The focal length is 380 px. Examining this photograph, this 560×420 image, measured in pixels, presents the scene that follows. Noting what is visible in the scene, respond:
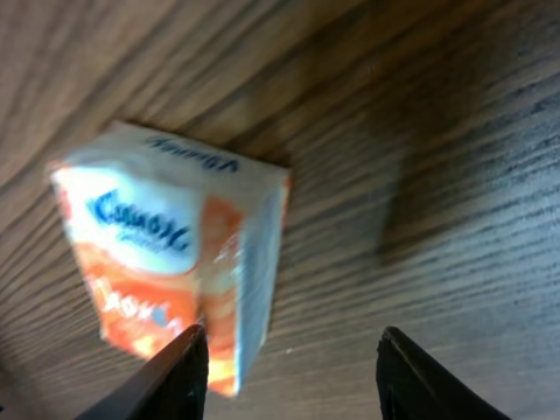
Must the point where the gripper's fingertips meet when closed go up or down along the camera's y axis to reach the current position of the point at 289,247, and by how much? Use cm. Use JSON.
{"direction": "up", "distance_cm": 2.3}

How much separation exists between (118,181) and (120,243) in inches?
0.63

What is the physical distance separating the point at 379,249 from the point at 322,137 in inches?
1.40

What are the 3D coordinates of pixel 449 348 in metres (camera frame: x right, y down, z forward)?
(0.053, 0.043, 0.115)

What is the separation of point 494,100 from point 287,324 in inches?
3.75

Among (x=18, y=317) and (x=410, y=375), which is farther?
(x=18, y=317)

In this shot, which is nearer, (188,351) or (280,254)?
(188,351)

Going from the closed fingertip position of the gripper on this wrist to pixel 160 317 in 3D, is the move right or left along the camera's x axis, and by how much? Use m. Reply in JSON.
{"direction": "left", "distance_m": 0.035}

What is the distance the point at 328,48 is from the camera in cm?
8.1

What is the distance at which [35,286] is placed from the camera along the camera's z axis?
178mm

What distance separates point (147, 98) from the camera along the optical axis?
10.3cm

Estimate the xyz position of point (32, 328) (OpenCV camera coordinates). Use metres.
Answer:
(-0.131, 0.063, 0.203)

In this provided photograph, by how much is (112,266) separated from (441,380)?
0.264ft

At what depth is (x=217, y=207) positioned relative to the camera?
83 mm

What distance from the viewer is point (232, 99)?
95 millimetres

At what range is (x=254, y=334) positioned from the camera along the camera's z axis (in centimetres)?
11.4

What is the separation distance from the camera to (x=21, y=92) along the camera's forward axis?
0.116 meters

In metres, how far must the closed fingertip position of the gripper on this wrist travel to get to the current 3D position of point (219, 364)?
0.025

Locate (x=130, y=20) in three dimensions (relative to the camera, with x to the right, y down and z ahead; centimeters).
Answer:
(-3.6, -4.6, 9.2)

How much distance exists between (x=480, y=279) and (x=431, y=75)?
5.6 centimetres

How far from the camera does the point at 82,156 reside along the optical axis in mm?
90

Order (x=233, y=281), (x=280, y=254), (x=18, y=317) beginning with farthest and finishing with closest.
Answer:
(x=18, y=317), (x=280, y=254), (x=233, y=281)

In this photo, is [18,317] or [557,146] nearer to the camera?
[557,146]

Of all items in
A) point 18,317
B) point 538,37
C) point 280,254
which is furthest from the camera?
point 18,317

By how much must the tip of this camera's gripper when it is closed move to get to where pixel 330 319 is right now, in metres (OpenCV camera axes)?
(0.014, 0.002, 0.030)

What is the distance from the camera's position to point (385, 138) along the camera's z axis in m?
0.087

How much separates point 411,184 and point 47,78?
0.106 m
